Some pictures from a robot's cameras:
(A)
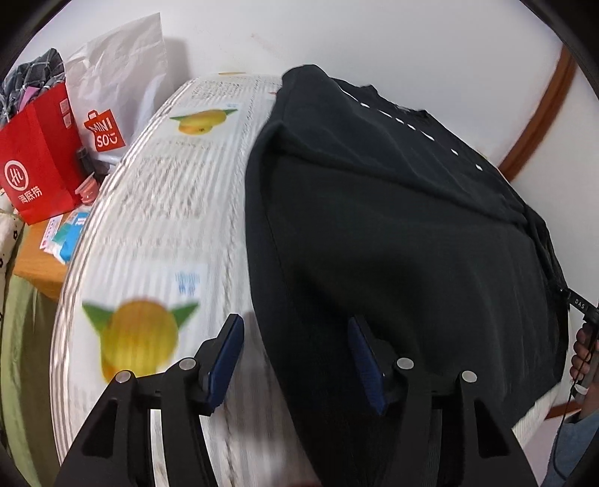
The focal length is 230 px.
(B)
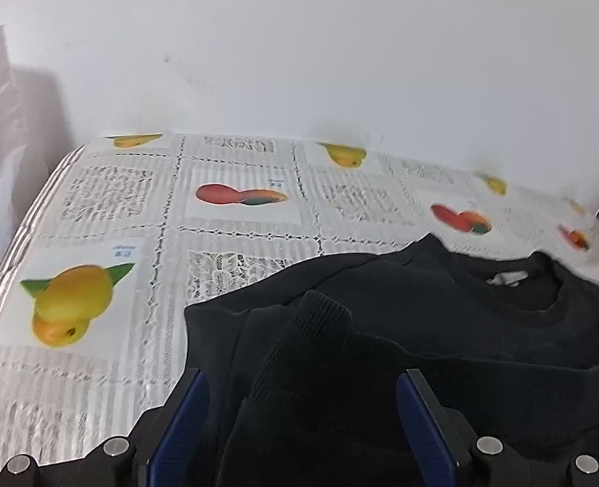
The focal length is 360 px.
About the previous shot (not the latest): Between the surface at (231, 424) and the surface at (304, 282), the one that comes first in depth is the surface at (231, 424).
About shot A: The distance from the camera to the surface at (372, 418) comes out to 105 mm.
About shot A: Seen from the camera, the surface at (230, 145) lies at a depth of 206 mm.
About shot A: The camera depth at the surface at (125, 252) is 128 mm.
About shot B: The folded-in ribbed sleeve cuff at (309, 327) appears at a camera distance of 144 mm.
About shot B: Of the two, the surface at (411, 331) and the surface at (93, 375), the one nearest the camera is the surface at (93, 375).
